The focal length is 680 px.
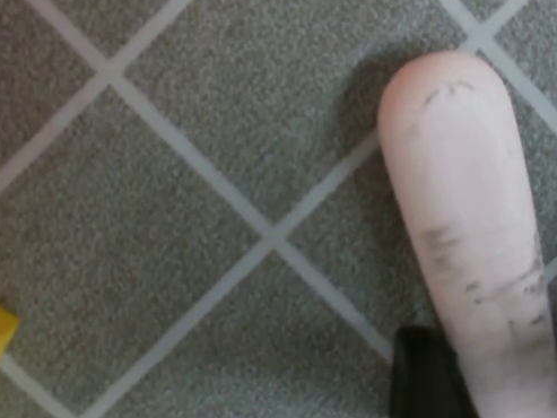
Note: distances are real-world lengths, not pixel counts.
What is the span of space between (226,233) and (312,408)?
3.8cm

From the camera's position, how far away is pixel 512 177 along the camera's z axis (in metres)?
0.108

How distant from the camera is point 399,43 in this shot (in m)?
0.122

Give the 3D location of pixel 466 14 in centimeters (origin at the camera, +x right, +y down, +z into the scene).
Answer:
(3.3, -3.5, 12.2)

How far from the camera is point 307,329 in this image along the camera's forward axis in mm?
128

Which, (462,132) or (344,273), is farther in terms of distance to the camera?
(344,273)

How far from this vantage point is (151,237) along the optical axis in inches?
4.83

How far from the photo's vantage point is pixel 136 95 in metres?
0.119

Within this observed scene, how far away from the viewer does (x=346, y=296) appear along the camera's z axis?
128mm

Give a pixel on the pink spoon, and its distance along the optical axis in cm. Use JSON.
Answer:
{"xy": [460, 206], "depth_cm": 10.8}

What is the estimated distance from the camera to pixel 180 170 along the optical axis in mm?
122

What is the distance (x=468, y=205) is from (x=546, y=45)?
0.123 feet

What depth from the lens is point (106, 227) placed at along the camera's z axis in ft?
0.400

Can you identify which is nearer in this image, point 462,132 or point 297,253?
point 462,132

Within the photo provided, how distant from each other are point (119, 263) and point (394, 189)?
0.166ft

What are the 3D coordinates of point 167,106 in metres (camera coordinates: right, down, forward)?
(-0.020, -0.018, 0.120)

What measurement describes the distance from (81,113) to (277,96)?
0.113 ft
